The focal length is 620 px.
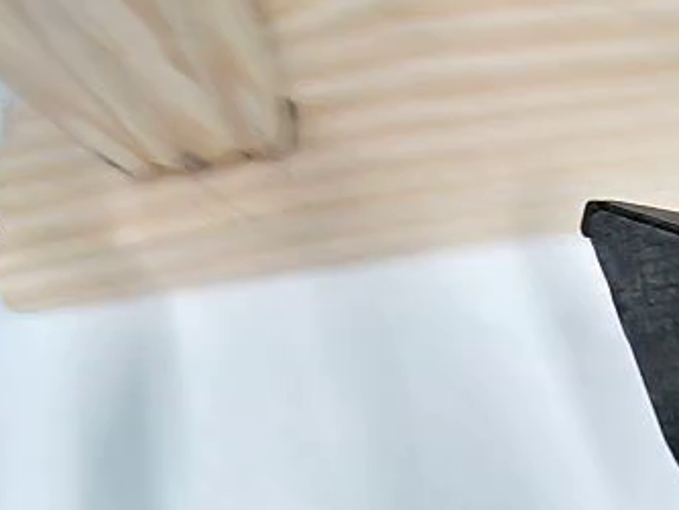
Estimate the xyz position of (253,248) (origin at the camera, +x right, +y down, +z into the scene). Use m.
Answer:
(-0.021, -0.002, 0.148)

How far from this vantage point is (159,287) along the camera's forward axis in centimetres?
14.6

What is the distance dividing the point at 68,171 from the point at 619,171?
0.448 ft

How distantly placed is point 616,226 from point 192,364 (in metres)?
0.09

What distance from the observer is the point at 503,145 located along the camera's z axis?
15.0 centimetres

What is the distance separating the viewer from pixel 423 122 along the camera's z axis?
5.98 inches

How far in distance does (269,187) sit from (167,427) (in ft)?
0.20

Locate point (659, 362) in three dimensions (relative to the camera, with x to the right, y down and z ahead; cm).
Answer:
(4.1, 1.4, 8.7)

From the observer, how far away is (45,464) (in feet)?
0.43

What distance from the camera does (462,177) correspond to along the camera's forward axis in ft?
0.49

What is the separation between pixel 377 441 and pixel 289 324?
31 mm

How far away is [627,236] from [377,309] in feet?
0.20

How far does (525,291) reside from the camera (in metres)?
0.14

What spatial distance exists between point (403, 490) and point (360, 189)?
0.217ft

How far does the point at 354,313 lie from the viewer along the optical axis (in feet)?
0.47

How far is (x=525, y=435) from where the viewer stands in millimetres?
135

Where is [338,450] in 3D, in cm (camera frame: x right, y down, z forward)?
(-0.1, 4.1, 13.4)

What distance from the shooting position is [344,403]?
5.42 inches
